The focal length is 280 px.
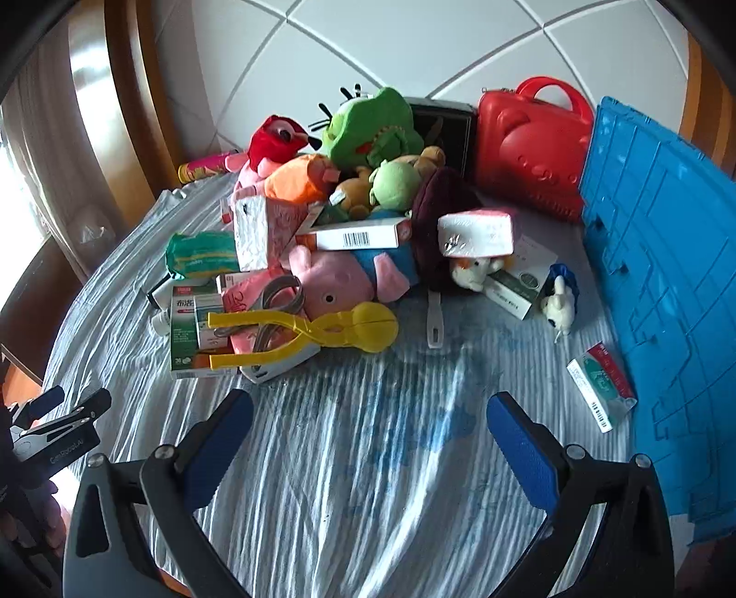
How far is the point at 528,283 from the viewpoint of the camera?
334mm

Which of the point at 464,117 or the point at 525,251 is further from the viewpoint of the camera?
the point at 464,117

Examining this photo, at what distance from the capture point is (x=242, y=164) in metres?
0.48

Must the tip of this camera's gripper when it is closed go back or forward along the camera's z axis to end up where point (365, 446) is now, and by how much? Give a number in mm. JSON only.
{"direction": "forward", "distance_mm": 128}

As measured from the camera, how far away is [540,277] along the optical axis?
0.34m

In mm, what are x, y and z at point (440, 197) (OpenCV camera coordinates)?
(90, -139, 319)

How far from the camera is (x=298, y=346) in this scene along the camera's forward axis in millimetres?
259

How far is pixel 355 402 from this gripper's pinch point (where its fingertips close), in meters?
0.17

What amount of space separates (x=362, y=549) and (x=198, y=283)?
1.279ft

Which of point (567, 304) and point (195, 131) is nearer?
point (567, 304)

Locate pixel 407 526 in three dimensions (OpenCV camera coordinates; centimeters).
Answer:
(3.7, 19.8, 20.3)

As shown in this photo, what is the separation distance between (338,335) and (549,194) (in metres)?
0.49

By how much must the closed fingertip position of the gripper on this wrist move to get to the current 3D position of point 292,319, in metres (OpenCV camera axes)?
(-0.072, -0.028, 0.136)

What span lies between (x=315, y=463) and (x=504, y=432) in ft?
0.70

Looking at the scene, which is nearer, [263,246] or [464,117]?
[263,246]

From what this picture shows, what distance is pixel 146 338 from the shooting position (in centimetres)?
34.8

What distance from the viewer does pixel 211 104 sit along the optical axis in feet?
1.93

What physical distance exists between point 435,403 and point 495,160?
457 millimetres

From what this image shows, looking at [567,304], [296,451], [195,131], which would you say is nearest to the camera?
[296,451]

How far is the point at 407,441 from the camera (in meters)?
0.26

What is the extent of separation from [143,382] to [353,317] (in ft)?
1.05

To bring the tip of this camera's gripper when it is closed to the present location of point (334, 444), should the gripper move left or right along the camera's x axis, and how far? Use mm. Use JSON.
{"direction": "left", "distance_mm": 33}

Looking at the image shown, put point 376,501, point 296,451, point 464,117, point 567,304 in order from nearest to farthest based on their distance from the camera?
1. point 376,501
2. point 296,451
3. point 567,304
4. point 464,117

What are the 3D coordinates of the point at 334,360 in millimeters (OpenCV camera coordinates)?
(-37, 56, 320)

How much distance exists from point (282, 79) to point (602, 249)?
2.678ft

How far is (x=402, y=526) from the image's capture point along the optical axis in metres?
0.20

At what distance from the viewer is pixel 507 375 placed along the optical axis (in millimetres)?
294
